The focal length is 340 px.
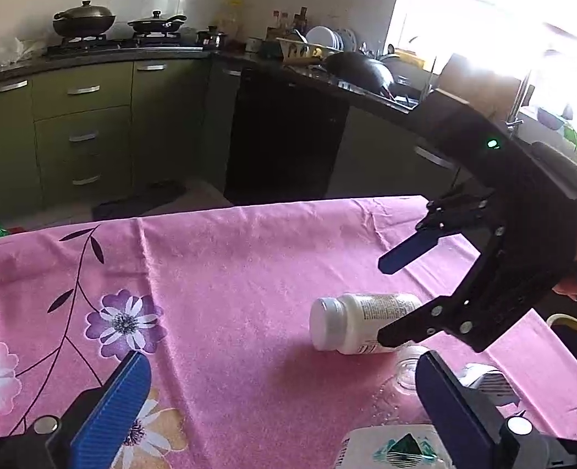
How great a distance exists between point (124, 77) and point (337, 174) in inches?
40.72

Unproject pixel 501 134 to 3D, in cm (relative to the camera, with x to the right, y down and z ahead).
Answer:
(10.5, -5.2, 13.8)

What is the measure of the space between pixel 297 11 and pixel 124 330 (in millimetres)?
1963

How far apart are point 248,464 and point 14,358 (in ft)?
0.60

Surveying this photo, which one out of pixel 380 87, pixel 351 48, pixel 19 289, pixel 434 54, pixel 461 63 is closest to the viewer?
pixel 19 289

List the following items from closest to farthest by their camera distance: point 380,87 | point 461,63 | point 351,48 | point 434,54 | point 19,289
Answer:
point 19,289 → point 380,87 → point 461,63 → point 434,54 → point 351,48

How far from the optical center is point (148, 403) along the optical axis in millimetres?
183

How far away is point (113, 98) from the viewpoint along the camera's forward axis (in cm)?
128.8

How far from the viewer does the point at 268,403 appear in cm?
20.4

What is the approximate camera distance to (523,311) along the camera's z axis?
154mm

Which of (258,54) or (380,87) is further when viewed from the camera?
(258,54)

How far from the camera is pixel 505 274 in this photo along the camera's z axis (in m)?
0.16

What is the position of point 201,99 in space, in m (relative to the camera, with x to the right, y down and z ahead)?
(-0.436, -0.692, 1.594)

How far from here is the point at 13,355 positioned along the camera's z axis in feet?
0.57

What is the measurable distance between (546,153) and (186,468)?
0.31m

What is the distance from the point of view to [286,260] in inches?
13.06

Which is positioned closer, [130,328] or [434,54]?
[130,328]

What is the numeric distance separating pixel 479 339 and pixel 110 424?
18.4 cm

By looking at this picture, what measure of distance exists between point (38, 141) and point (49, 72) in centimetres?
30.7

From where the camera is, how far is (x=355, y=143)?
1.03m

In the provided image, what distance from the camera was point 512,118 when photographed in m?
0.96

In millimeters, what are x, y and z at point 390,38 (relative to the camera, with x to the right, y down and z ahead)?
(488, -949, 1378)

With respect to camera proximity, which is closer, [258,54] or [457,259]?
[457,259]
